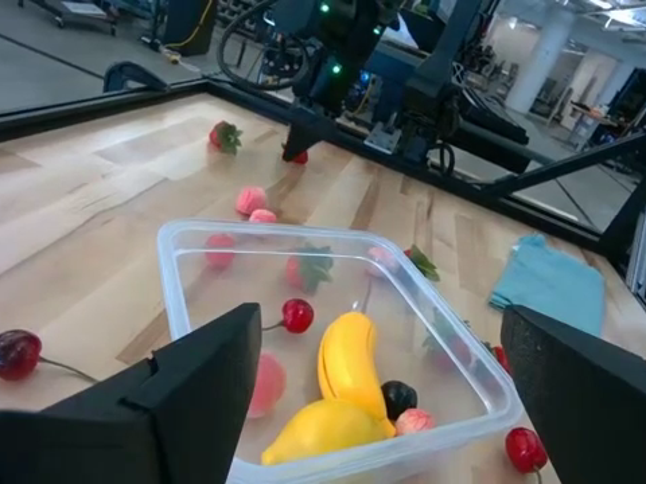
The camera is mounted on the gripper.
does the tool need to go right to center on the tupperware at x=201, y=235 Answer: No.
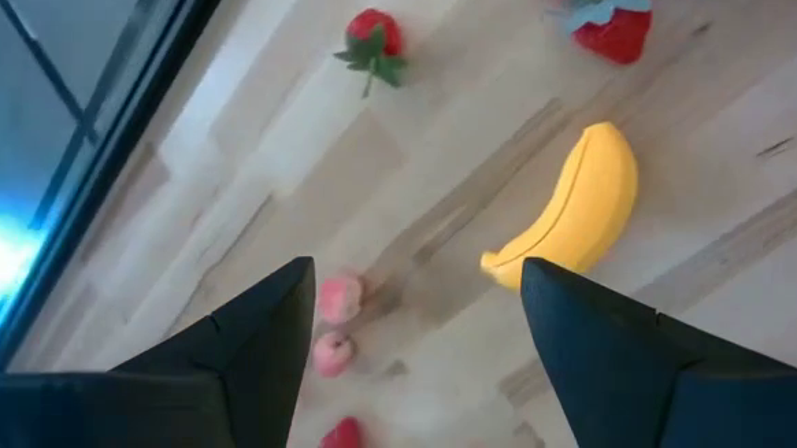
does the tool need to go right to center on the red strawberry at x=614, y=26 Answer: Yes.
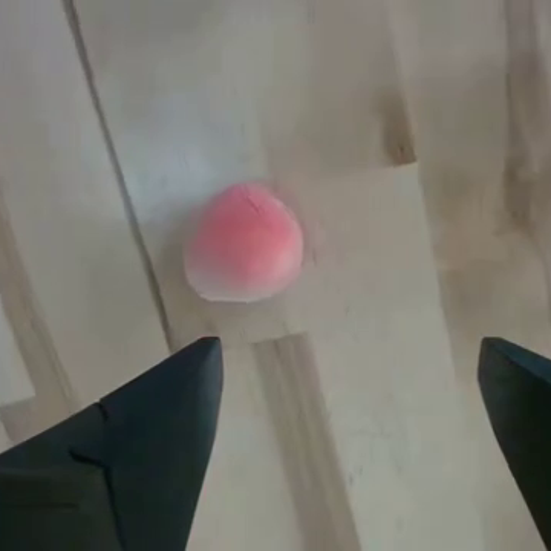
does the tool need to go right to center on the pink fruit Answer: No.
